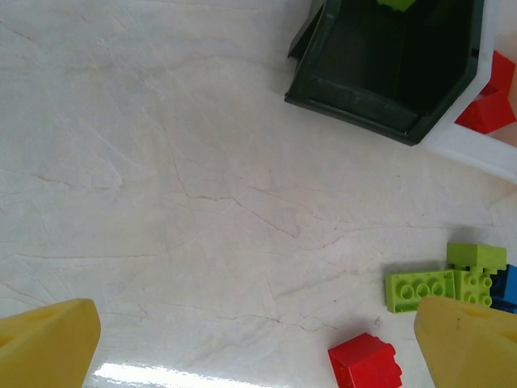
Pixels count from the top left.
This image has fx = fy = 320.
> To measure how far the red brick seen at (365,362) is from the gripper, holding the tape's zero end at the red brick seen at (365,362), which way would the tape run as seen from the camera, right or left?
left
> Seen from the camera, to align the gripper with the red brick seen at (365,362), should I move the red brick seen at (365,362) left or right?
left
